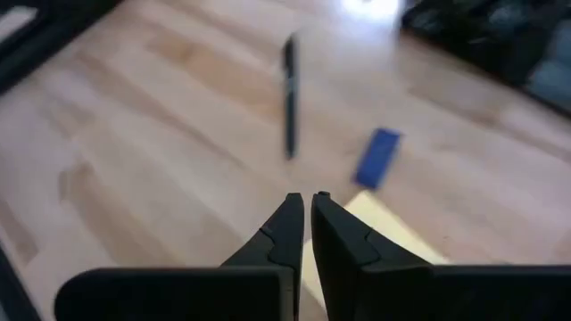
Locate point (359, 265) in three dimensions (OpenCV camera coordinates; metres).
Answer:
(0.016, 0.023, 0.062)

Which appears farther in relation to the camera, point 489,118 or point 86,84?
point 86,84

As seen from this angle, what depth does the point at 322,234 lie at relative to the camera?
9.0 centimetres

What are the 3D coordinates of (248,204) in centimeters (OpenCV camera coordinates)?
(-2.8, 3.6, 22.8)

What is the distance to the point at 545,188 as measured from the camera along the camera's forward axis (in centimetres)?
19.1

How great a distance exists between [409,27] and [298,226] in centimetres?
26.9

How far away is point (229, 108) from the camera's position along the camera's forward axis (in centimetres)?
27.7

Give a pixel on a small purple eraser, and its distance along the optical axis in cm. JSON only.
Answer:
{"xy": [379, 158], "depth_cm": 21.6}

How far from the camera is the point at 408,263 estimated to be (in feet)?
0.197

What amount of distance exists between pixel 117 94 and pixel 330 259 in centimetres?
32.4

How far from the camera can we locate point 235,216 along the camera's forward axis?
0.740ft

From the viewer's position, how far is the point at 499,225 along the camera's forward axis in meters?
0.186

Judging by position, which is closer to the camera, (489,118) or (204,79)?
(489,118)

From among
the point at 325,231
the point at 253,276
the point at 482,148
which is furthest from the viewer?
the point at 482,148

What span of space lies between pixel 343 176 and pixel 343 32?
159 mm

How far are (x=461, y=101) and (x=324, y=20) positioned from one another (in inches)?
6.28

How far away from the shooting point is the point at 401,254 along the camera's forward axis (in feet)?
0.210

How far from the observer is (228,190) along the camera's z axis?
9.33 inches
